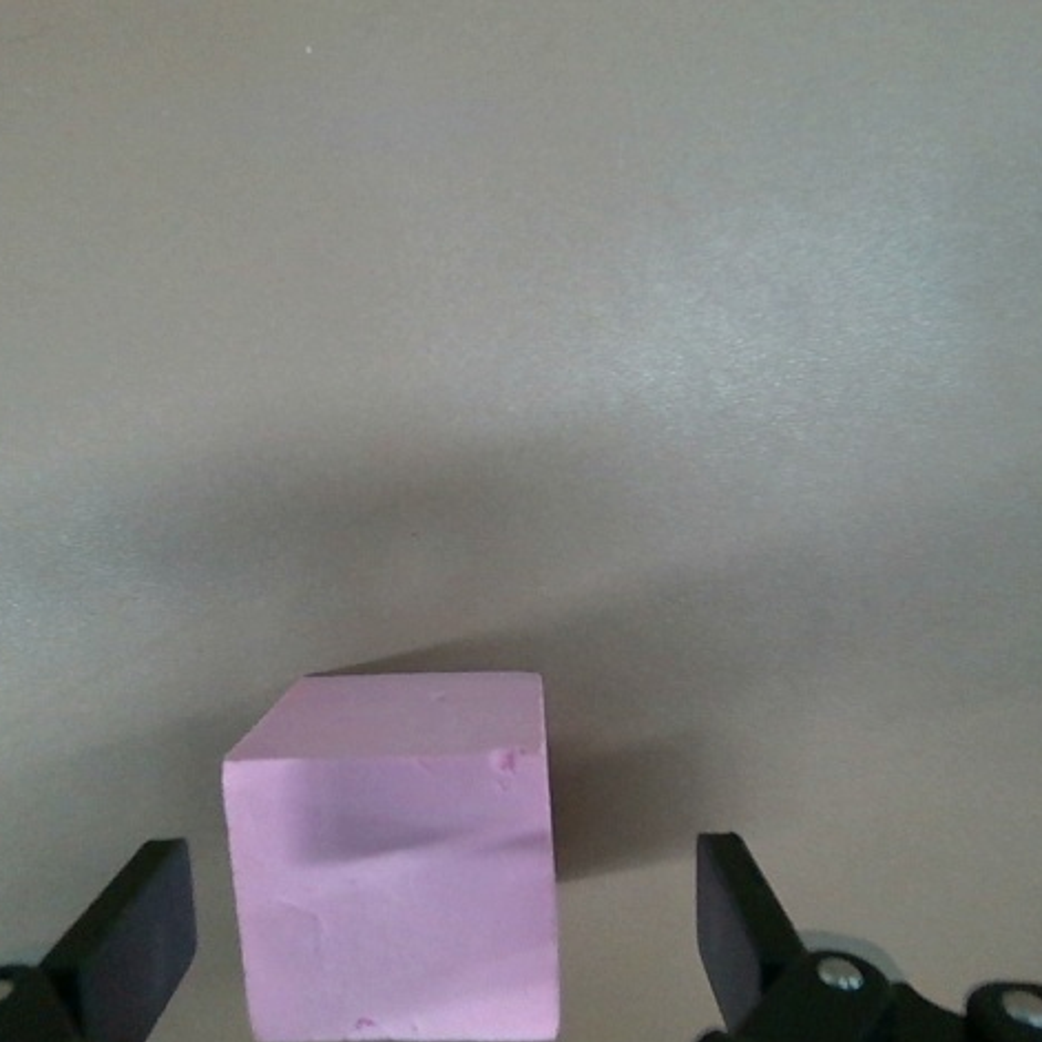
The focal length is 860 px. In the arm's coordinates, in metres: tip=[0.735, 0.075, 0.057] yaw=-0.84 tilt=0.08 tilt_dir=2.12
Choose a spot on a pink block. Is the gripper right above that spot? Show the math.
Pink block: pixel (392, 886)
Spot straight below the gripper: (448, 839)
Gap right in the image ≈ -0.012 m
Gap up in the image ≈ -0.010 m
Image right, in the arm's axes = (cos(yaw), sin(yaw)) = (cos(-0.84), sin(-0.84)) = (0.667, -0.745)
Image up, in the arm's axes = (-sin(yaw), cos(yaw)) = (0.745, 0.667)
Move = gap right × image right + gap up × image up = -0.012 × (0.667, -0.745) + (-0.010) × (0.745, 0.667) = (-0.015, 0.002) m
Goal = tip + move = (0.735, 0.075) + (-0.015, 0.002) = (0.720, 0.077) m
Length of the move = √((-0.015)² + 0.002²) = 0.015 m
Lined up (within 0.02 m)? 0.015 < 0.02, so yes
